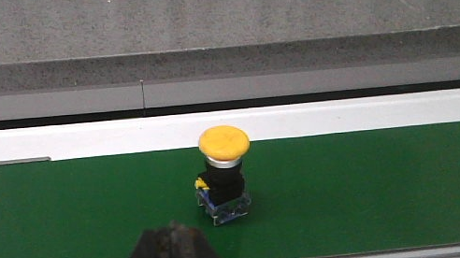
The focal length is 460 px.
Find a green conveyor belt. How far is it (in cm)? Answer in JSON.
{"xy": [57, 222], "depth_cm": 38.7}
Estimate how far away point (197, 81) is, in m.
0.62
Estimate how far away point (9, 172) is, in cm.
44.2
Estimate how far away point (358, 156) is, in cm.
44.0
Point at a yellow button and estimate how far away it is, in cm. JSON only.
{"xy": [223, 142], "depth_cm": 34.8}
